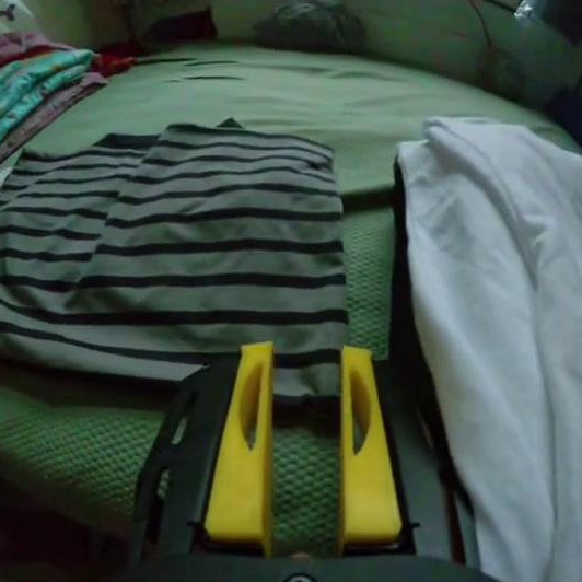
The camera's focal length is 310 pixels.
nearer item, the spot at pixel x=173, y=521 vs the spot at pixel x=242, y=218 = the spot at pixel x=173, y=521
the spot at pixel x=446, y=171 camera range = 0.166 m
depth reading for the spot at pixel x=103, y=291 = 0.241 m
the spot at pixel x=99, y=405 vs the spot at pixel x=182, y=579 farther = the spot at pixel x=99, y=405
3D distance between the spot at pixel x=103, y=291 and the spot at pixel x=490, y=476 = 0.285 m
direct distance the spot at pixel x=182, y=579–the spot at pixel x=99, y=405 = 0.195 m
